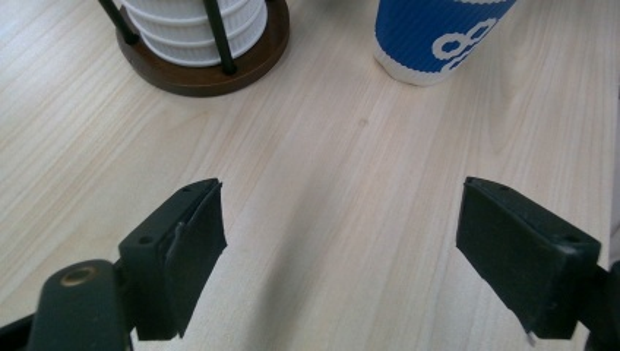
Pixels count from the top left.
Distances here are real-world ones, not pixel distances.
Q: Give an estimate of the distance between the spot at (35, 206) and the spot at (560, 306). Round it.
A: 8 in
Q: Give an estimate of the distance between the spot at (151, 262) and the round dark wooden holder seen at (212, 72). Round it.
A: 6 in
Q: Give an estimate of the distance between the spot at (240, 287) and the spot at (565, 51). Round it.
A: 11 in
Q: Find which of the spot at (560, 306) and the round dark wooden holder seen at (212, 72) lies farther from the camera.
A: The round dark wooden holder seen at (212, 72) is the farther one.
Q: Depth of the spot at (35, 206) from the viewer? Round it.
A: Approximately 6 in.
